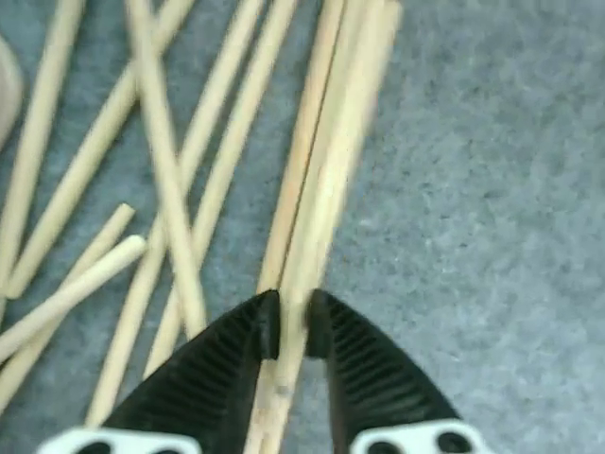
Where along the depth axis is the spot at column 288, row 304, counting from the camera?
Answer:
approximately 12.0 cm
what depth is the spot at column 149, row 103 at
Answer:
approximately 12.4 cm
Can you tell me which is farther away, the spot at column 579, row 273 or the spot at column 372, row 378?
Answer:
the spot at column 579, row 273
